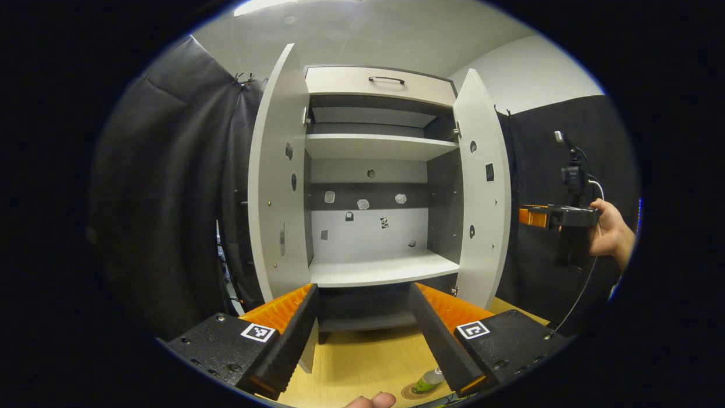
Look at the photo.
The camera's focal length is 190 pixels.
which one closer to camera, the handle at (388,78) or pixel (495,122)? pixel (495,122)
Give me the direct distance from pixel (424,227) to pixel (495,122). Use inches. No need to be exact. 22 inches
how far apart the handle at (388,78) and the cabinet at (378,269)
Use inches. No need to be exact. 27 inches
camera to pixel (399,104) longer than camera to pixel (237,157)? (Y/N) N
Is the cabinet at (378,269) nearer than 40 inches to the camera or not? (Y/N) Y
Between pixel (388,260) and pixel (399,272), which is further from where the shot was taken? pixel (388,260)
